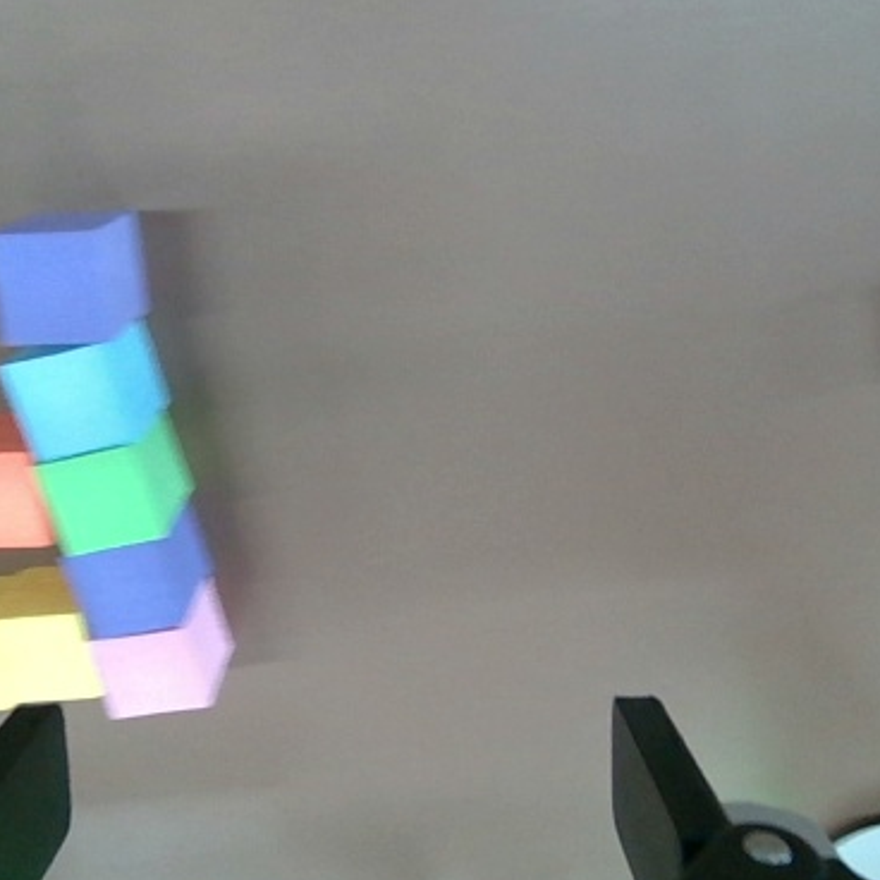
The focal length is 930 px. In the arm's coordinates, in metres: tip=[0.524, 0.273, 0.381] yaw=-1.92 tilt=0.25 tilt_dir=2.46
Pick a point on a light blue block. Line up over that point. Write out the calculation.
Light blue block: pixel (92, 398)
Where the gripper would land: (431, 248)
Error right in the picture: about -0.182 m
Error up in the picture: about -0.068 m
Picture right, in the arm's axes = (cos(yaw), sin(yaw)) = (cos(-1.92), sin(-1.92)) = (-0.342, -0.940)
Picture up, in the arm's axes = (-sin(yaw), cos(yaw)) = (0.940, -0.342)
Move = error right * picture right + error up * picture up = -0.182 * (-0.342, -0.940) + (-0.068) * (0.940, -0.342) = (-0.002, 0.194) m
Goal = tip + move = (0.524, 0.273) + (-0.002, 0.194) = (0.522, 0.467) m
Length of the move = sqrt((-0.002)^2 + 0.194^2) = 0.194 m
Lined up to begin with (within 0.02 m)? 0.194 >= 0.02, so no
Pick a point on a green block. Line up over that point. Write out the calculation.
Green block: pixel (113, 496)
Where the gripper would land: (431, 248)
Error right in the picture: about -0.178 m
Error up in the picture: about -0.128 m
Picture right, in the arm's axes = (cos(yaw), sin(yaw)) = (cos(-1.92), sin(-1.92)) = (-0.342, -0.940)
Picture up, in the arm's axes = (-sin(yaw), cos(yaw)) = (0.940, -0.342)
Move = error right * picture right + error up * picture up = -0.178 * (-0.342, -0.940) + (-0.128) * (0.940, -0.342) = (-0.059, 0.211) m
Goal = tip + move = (0.524, 0.273) + (-0.059, 0.211) = (0.465, 0.484) m
Length of the move = sqrt((-0.059)^2 + 0.211^2) = 0.219 m
Lined up to begin with (within 0.02 m)? 0.219 >= 0.02, so no
